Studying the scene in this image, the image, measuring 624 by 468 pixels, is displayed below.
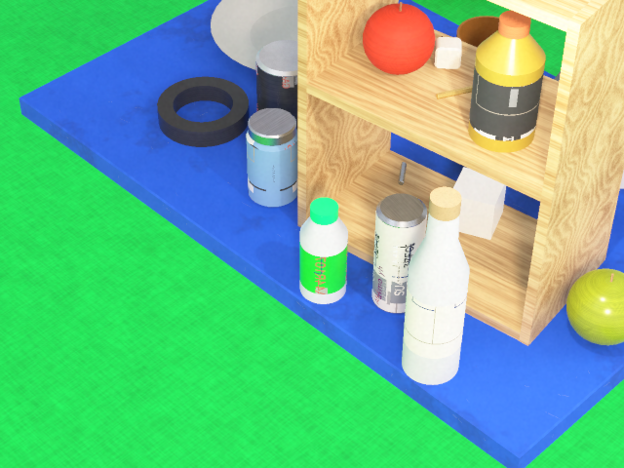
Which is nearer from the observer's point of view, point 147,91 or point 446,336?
point 446,336

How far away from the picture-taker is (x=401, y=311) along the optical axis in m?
1.51

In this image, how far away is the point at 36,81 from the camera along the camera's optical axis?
337.5cm

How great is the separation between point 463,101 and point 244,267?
0.32 metres

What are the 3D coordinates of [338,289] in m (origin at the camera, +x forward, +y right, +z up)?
(1.520, 0.029, -0.060)

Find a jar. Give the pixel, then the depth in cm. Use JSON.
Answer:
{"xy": [272, 157], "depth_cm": 158.6}

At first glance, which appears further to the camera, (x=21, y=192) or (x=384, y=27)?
(x=21, y=192)

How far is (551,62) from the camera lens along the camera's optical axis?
11.301 ft

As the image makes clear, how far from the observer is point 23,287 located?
112.25 inches

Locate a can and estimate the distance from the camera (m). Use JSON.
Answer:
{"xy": [396, 248], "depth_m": 1.446}

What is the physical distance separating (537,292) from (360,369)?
50.59 inches

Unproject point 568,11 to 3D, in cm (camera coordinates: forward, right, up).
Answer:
(122.5, 22.6, 19.6)

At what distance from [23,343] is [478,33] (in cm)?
129.7

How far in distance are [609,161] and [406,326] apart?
27.3 centimetres

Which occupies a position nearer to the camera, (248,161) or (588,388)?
(588,388)

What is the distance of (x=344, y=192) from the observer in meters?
1.65

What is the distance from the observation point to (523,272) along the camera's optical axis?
154.9cm

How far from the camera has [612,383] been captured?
146.7 centimetres

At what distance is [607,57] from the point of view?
4.265ft
